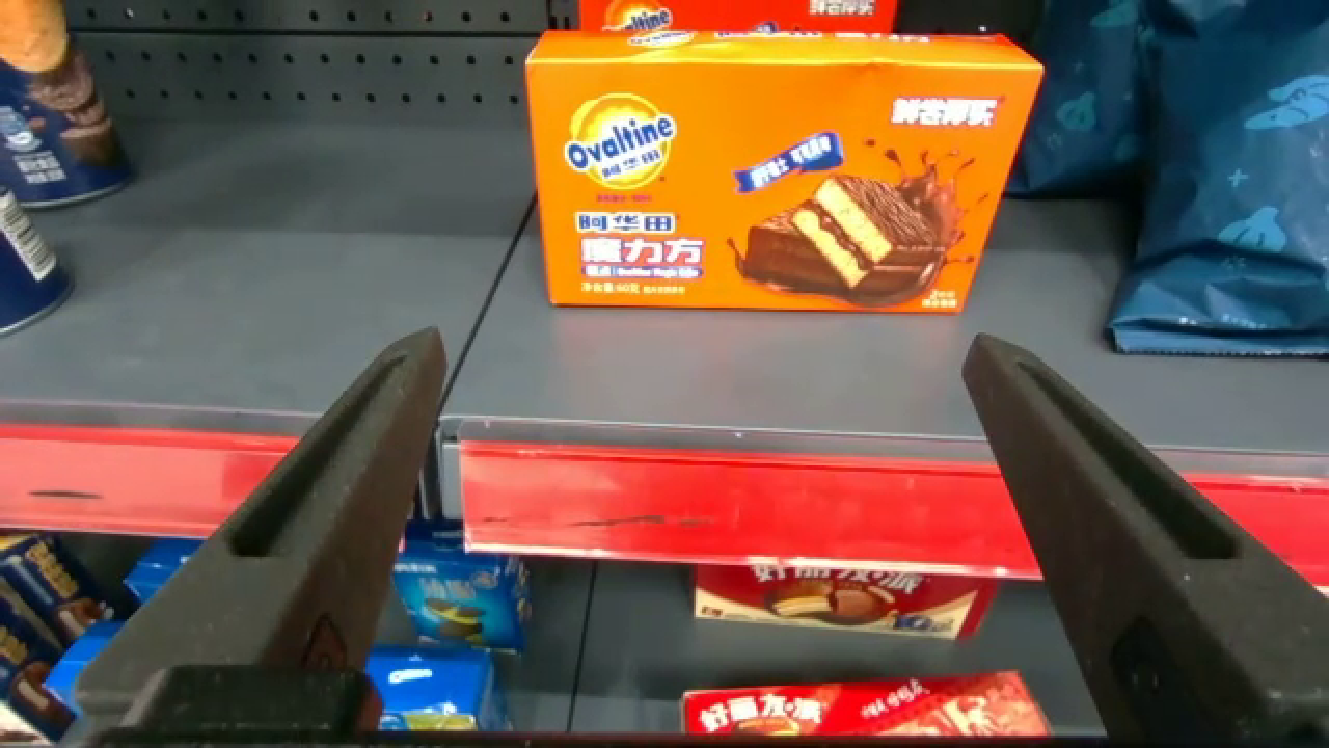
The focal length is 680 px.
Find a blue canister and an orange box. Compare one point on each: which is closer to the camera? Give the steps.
Blue canister: at (63, 158), depth ≈ 35.7 cm
Orange box: at (773, 167), depth ≈ 26.1 cm
Comparison: 26.1 < 35.7
Closer to the camera: orange box
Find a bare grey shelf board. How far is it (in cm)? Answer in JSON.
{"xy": [661, 655], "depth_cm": 62.6}
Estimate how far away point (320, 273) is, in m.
0.319
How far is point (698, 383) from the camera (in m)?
0.262
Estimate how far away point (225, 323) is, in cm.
28.8
